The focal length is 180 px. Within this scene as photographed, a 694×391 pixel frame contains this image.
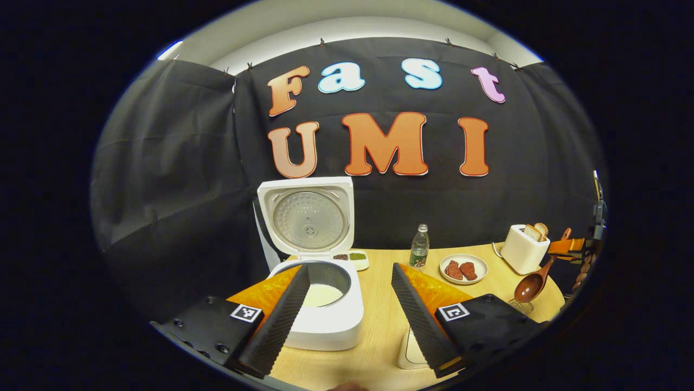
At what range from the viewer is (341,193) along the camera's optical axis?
39.7cm

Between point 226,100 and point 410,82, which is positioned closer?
point 410,82

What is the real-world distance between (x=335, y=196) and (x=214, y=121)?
3.130ft

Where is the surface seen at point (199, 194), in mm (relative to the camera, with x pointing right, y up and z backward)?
(-723, 13, -623)

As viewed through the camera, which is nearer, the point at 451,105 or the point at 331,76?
the point at 451,105

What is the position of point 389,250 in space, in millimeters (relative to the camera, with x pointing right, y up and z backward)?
(196, -285, -771)

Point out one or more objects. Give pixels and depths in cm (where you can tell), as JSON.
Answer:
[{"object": "worktop", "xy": [379, 320], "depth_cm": 34.2}, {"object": "wooden spoon", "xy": [534, 279]}, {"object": "glass holder", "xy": [519, 307]}]

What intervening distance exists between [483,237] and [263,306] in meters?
0.863

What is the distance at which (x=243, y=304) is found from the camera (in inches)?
2.76

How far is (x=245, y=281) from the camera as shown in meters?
0.876

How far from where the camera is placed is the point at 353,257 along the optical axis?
0.712 meters

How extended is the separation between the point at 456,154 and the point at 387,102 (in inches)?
14.87

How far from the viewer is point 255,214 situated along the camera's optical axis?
1.056 m

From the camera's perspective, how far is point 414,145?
634 mm

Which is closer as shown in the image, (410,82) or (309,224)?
(309,224)

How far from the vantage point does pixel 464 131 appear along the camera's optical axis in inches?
21.80

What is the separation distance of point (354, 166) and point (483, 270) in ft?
2.338

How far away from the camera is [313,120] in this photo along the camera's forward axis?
755 mm
